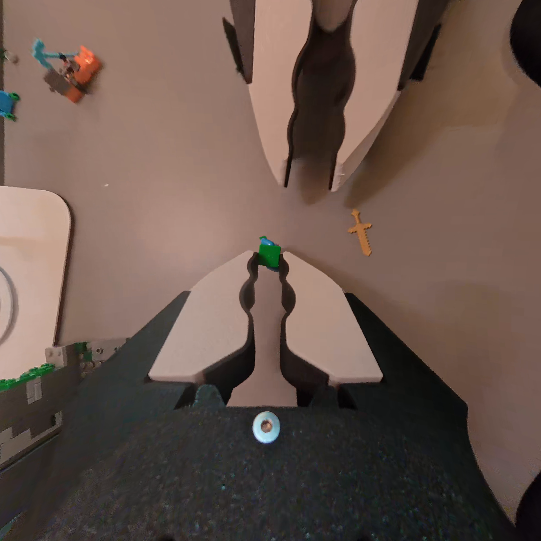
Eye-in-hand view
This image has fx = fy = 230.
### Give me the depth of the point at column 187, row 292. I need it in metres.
0.093 metres

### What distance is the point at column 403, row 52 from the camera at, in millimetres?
103 millimetres

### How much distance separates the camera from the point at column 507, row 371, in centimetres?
15.9 centimetres

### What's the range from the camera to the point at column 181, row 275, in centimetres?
19.2 centimetres

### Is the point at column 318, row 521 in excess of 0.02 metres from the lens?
Yes

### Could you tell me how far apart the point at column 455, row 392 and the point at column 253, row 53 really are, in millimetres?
245 millimetres

